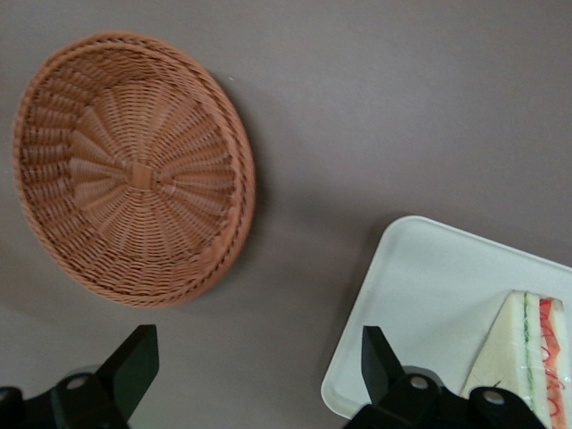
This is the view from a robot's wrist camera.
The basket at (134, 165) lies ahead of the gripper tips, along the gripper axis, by 26.1 cm.
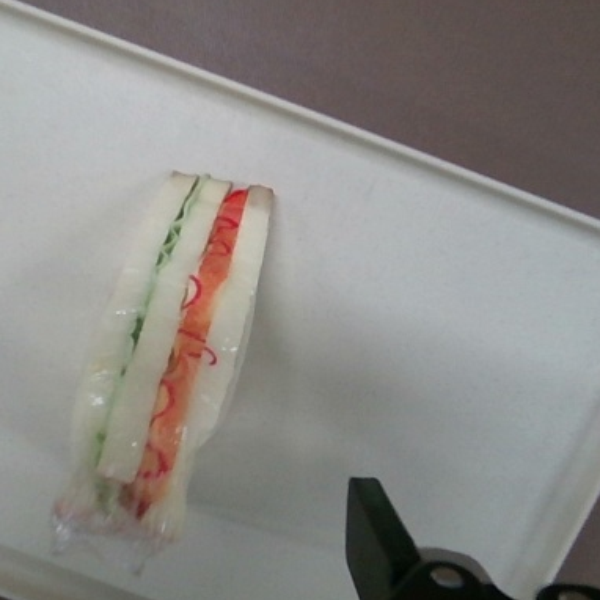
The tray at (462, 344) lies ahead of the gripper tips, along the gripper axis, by 11.4 cm.
